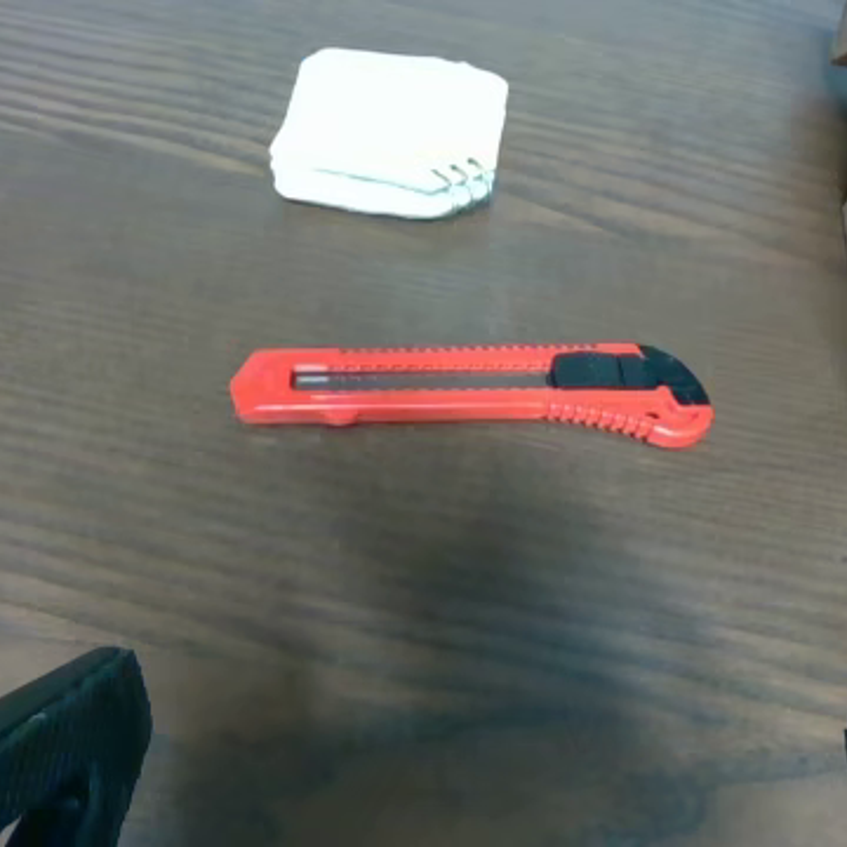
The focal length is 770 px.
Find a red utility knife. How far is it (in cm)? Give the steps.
Pixel: (622, 389)
Opposite edges: (239, 371), (706, 398)
Apparent span = sqrt((706 - 239)^2 + (398 - 371)^2) = 468 px
Physical span: about 14.4 cm
Distance from the camera = focal length * physical span / apparent span = 770 * 14.4 / 468 = 23.7 cm
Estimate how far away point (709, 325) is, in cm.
27.7
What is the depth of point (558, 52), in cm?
36.5
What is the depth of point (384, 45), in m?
0.347
